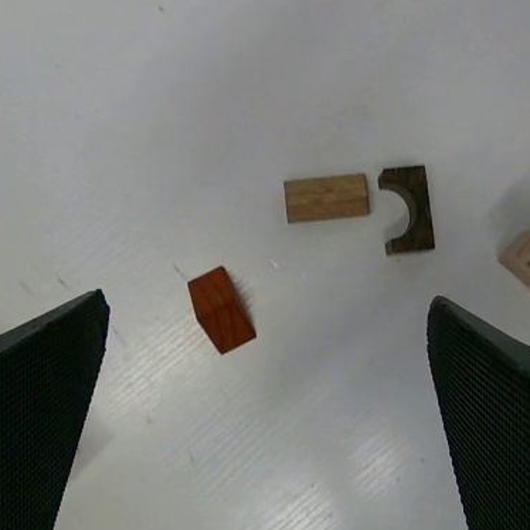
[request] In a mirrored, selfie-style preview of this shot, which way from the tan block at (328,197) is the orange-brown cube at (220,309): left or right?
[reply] Right
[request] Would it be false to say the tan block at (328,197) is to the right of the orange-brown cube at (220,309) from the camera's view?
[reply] No
